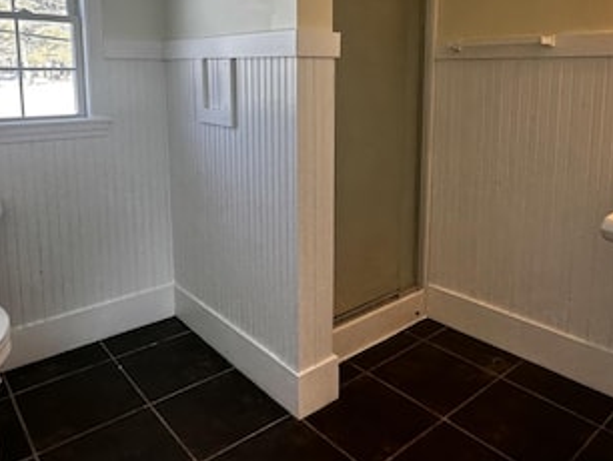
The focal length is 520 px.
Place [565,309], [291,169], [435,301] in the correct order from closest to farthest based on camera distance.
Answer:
1. [291,169]
2. [565,309]
3. [435,301]

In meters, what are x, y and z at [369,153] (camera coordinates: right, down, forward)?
(0.30, -0.38, 2.46)

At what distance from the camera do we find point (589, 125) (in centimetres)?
203

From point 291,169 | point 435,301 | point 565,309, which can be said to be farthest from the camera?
point 435,301

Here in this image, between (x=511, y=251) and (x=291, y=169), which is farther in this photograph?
(x=511, y=251)

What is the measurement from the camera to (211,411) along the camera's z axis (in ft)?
7.14

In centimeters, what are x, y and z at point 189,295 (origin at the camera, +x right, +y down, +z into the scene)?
(-59, 30, 274)

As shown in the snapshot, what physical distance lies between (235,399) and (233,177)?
2.92 feet

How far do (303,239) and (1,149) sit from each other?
134 cm

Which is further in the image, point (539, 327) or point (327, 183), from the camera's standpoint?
point (539, 327)

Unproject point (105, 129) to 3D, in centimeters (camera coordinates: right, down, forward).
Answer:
(-95, -49, 243)

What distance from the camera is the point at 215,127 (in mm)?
2247

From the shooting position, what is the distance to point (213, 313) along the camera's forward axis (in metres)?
2.56

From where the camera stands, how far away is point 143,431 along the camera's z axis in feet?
6.82

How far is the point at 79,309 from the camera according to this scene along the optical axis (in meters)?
2.58

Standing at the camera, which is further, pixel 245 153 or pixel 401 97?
pixel 401 97

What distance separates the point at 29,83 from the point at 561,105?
7.47 feet

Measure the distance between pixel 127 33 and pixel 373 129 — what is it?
1.25 m

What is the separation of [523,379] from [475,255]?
563 mm

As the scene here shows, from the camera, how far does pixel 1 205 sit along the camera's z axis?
85.0 inches

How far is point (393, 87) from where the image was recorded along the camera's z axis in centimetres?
245

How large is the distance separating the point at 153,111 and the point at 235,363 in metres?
1.25

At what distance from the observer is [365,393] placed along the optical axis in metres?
2.27
